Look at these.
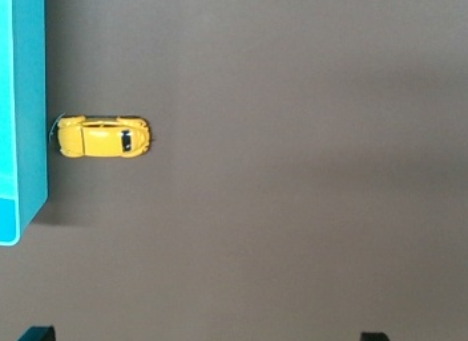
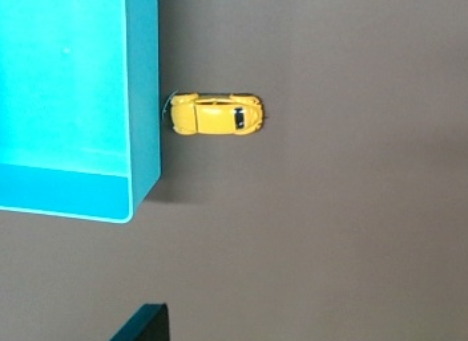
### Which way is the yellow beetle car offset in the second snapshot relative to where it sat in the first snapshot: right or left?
right

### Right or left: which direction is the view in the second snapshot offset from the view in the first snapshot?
left

